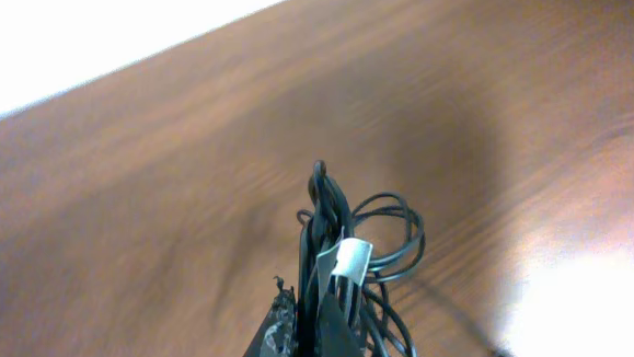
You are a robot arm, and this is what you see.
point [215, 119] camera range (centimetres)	38.4
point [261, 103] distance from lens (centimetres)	39.7
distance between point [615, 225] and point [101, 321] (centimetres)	49.2
